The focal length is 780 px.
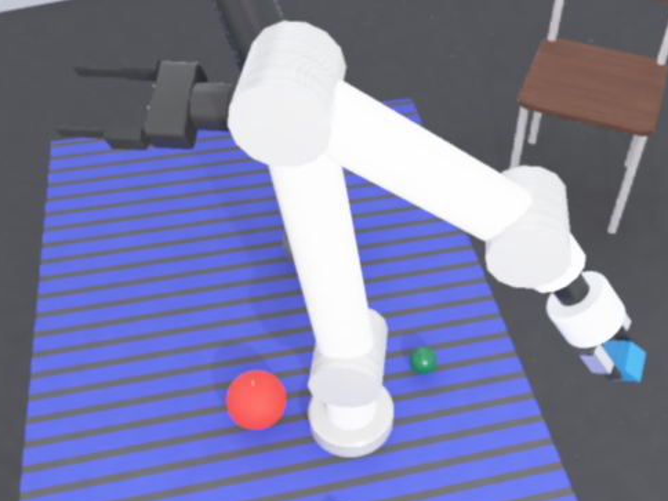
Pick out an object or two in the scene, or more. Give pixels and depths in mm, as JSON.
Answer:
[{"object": "ball", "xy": [423, 360], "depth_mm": 1164}, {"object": "cube", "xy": [625, 358], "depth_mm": 938}]

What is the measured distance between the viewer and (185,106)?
100.7cm

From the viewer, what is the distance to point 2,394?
7.657ft

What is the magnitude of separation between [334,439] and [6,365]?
1.634 m

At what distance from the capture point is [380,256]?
4.478 ft

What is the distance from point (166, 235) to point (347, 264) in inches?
25.02

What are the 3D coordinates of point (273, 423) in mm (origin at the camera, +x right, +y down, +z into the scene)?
(-84, 245, 1119)

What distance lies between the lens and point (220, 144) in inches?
62.43

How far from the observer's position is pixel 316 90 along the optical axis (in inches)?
26.85

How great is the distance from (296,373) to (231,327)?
0.458 feet

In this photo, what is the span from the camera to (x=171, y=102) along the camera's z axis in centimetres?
101.2

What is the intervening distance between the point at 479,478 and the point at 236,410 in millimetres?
350

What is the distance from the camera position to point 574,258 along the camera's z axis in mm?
852

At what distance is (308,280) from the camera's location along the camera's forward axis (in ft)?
2.880

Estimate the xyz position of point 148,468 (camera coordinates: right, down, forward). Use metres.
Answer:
(-0.255, 0.302, 1.108)
